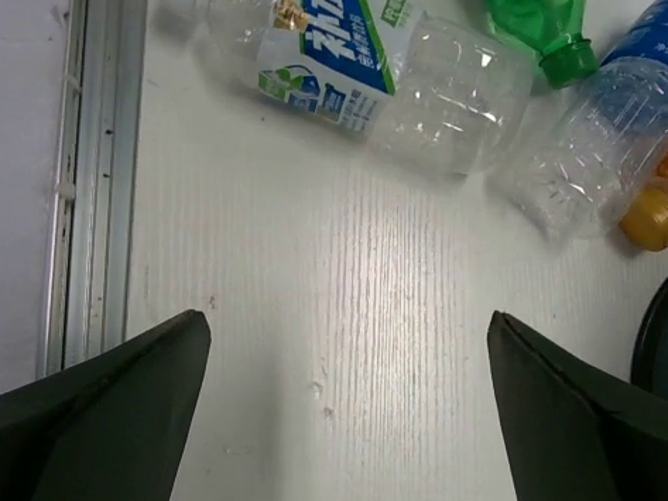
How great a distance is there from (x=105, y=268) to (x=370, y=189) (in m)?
0.152

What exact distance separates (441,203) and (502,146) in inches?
1.94

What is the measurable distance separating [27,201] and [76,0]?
0.390 ft

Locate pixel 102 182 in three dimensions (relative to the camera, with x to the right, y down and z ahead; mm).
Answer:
(-125, -36, 307)

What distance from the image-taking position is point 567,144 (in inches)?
12.96

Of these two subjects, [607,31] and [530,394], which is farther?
[607,31]

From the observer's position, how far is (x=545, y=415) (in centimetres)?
10.1

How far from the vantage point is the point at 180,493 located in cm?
28.3

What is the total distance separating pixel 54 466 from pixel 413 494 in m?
0.255

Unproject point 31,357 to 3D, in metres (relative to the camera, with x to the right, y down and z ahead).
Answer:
(-0.149, 0.053, 0.280)

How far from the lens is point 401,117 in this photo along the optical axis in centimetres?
28.9

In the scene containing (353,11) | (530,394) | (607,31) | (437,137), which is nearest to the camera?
(530,394)

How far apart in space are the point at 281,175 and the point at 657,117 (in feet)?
0.704

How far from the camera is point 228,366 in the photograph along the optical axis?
0.298 metres

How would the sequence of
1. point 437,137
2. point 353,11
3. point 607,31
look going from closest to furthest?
point 353,11 → point 437,137 → point 607,31

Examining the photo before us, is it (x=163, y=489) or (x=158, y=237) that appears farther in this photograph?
(x=158, y=237)

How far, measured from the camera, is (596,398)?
0.086 m

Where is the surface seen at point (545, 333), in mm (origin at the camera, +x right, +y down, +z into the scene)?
(129, 51, 326)

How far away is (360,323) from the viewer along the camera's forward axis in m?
0.312

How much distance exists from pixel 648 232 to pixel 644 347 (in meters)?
0.072

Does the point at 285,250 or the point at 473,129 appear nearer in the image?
the point at 473,129

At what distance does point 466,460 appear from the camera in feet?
1.002

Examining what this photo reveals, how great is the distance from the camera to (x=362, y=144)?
1.088 feet
